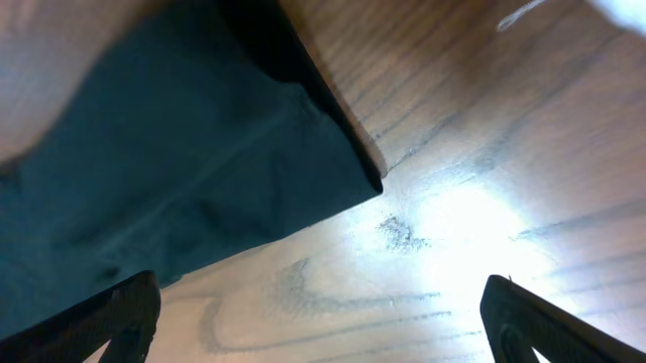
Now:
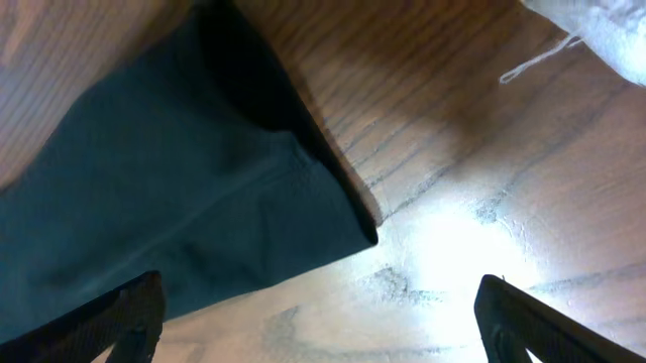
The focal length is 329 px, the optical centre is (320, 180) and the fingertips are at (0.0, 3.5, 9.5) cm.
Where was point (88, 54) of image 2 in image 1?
[102, 19]
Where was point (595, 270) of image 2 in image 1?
[585, 213]
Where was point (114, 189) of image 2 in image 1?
[130, 150]
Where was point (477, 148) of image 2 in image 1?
[478, 98]
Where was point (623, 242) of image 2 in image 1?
[613, 184]
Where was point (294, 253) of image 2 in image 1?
[304, 206]
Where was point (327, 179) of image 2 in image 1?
[335, 133]
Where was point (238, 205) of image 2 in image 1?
[250, 160]
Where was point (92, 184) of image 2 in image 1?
[108, 146]
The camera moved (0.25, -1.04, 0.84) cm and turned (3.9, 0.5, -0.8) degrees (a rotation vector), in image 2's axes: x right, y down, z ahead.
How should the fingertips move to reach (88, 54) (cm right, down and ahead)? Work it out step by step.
In image 1: (102, 19)
Lens distortion: small
Without the rotation = (102, 19) rotated by (-3.9, -0.5, 0.8) degrees = (107, 42)
Shift in x = 107 - 88 = 19 px
Pixels from centre = 107 - 320 = -213 px
Depth = (focal length * move right - pixels from centre * move ahead) / shift = (329 * 0.25 - (-213) * 0.84) / 19 = (82.25 - (-178.92)) / 19 = 261.17 / 19 = 13.7 cm
Right of the camera = (x - centre x) * depth / focal length = (88 - 320) * 13.7 / 329 = -9.7 cm
Down from the camera = (y - centre y) * depth / focal length = (54 - 180) * 13.7 / 329 = -5.2 cm
From the fingertips = (right, down, depth) - fingertips = (-9.7, -5.2, 13.7) - (0.0, 3.5, 9.5) = (-9.7, -8.7, 4.2) cm
Would the fingertips close on that exact spot? no
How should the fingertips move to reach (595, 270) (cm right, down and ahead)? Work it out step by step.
In image 1: (585, 213)
Lens distortion: small
Without the rotation = (585, 213) rotated by (-3.9, -0.5, 0.8) degrees = (582, 239)
Shift in y = 239 - 270 = -31 px
Pixels from centre = 239 - 180 = 59 px
Depth = (focal length * move down - pixels from centre * move ahead) / shift = (329 * (-1.04) - 59 * 0.84) / (-31) = (-342.16 - 49.56) / (-31) = -391.72 / (-31) = 12.6 cm
Right of the camera: about 10.7 cm
Down from the camera: about 3.5 cm
From the fingertips = (right, down, depth) - fingertips = (10.7, 3.5, 12.6) - (0.0, 3.5, 9.5) = (10.7, 0.0, 3.1) cm
Would the fingertips close on that exact spot? no
